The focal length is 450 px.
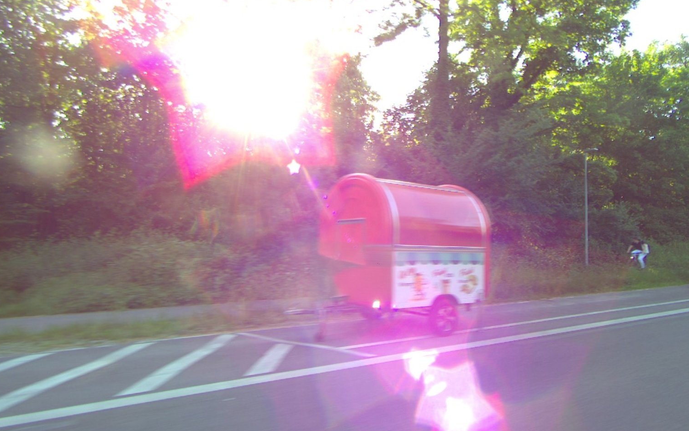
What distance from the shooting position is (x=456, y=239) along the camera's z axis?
7.13m

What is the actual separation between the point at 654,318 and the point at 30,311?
12.0 meters

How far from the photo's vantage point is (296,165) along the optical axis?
45.4ft

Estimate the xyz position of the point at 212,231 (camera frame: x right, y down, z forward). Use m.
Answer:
(-7.35, 0.88, 24.95)

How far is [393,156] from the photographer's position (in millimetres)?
17961

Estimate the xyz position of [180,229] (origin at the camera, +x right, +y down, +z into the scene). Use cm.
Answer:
(-853, 69, 2328)

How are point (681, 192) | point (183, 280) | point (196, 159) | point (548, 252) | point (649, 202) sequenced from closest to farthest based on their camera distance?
point (183, 280), point (548, 252), point (196, 159), point (649, 202), point (681, 192)

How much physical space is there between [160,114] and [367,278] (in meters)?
19.5

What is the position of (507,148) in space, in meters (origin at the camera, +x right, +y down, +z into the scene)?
(6.69, -2.62, 18.53)

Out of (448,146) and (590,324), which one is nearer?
(590,324)

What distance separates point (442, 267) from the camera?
6.99 meters

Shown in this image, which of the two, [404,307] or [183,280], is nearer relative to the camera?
[404,307]

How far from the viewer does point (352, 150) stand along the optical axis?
54.6ft

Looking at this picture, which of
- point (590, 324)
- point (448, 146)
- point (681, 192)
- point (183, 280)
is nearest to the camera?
point (590, 324)

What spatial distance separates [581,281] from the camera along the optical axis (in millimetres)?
13240

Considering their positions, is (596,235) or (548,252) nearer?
(548,252)

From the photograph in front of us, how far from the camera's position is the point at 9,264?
16703mm

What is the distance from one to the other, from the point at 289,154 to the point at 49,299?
802 centimetres

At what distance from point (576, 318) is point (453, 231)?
310cm

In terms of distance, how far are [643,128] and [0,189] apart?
4064cm

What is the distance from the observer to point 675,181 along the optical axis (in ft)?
93.5

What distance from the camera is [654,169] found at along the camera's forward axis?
29976 millimetres

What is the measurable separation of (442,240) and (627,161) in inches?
1091
